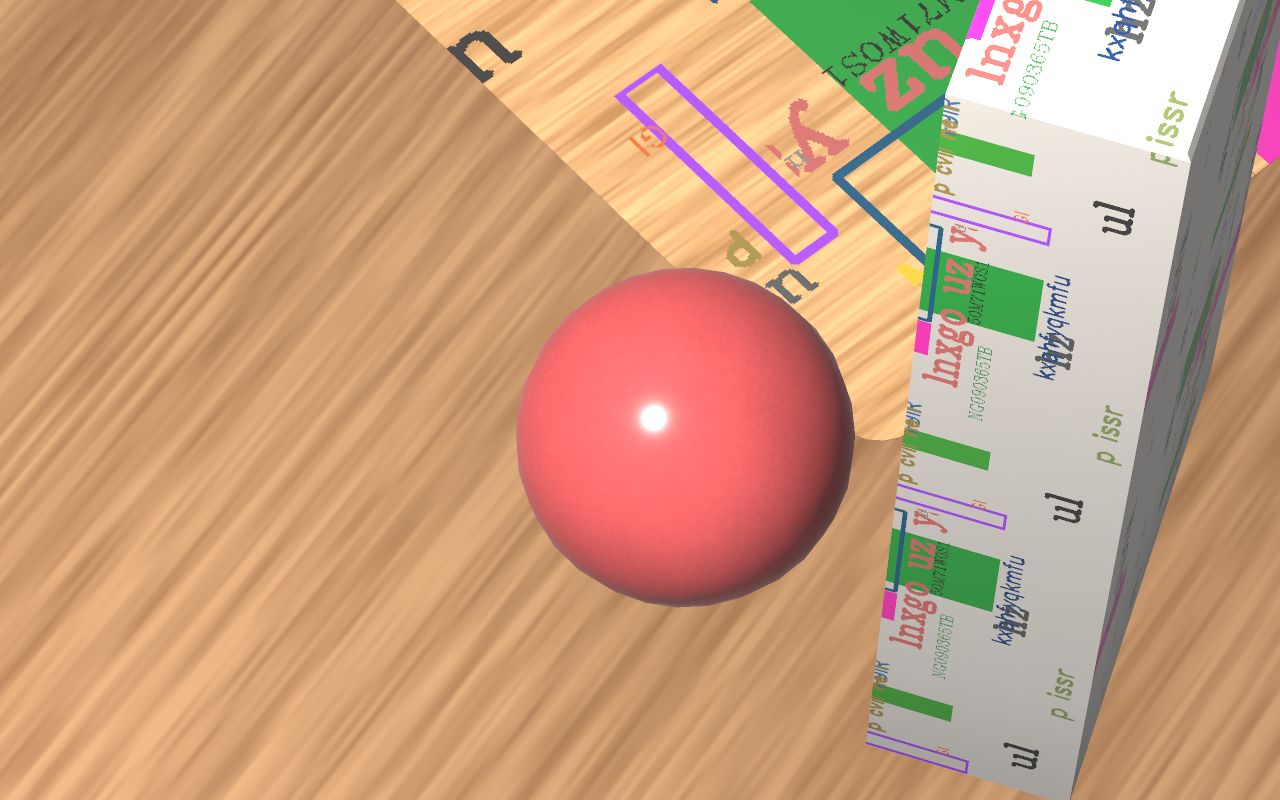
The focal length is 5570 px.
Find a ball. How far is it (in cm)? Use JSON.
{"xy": [685, 437], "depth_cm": 90.5}
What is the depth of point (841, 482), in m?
0.93
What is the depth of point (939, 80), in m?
1.01
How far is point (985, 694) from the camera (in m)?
0.91
